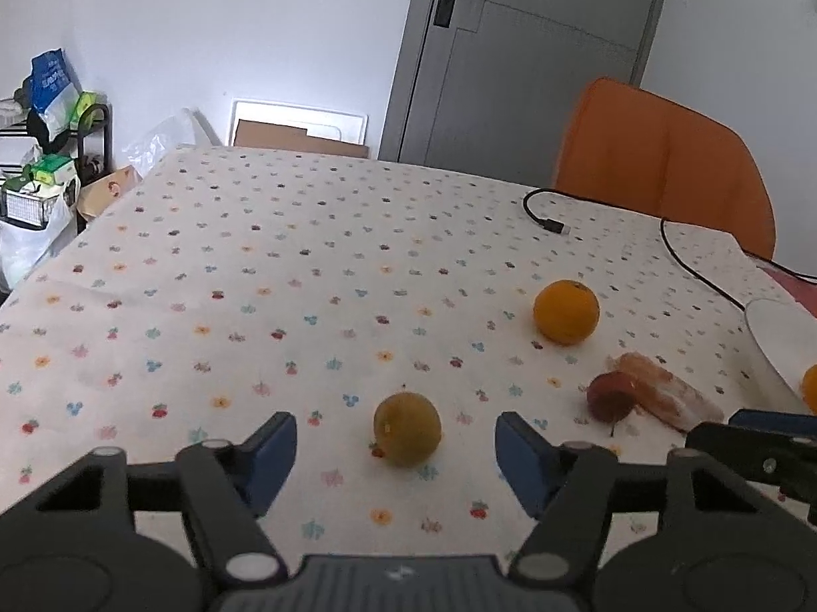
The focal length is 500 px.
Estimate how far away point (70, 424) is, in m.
0.160
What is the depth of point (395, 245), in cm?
34.2
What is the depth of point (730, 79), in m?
1.109
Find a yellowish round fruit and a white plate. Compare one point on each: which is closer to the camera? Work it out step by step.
Yellowish round fruit: at (405, 419), depth ~ 18.0 cm
White plate: at (791, 338), depth ~ 31.6 cm
Depths: 18.0 < 31.6
Answer: yellowish round fruit
